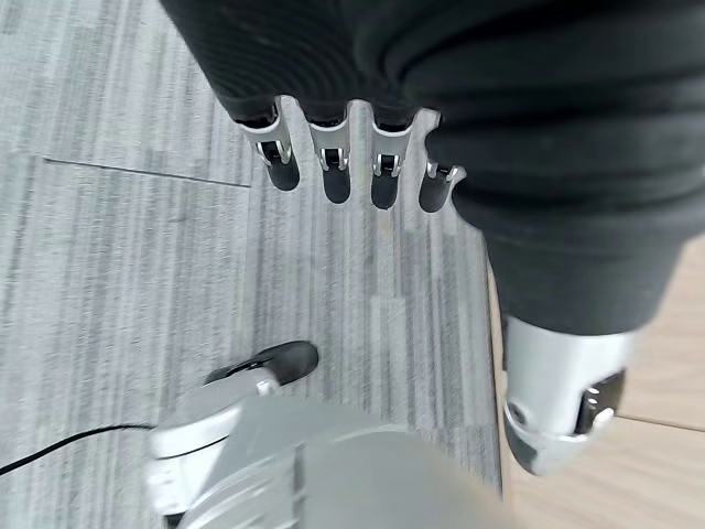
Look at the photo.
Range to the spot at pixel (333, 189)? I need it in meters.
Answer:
0.181
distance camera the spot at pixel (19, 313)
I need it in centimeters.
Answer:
49.9
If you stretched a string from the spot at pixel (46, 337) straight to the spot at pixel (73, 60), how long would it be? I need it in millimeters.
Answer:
464
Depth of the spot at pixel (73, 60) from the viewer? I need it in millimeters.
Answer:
577
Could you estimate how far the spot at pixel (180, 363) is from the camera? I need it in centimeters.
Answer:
54.9
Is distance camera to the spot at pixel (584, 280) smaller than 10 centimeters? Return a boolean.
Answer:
True
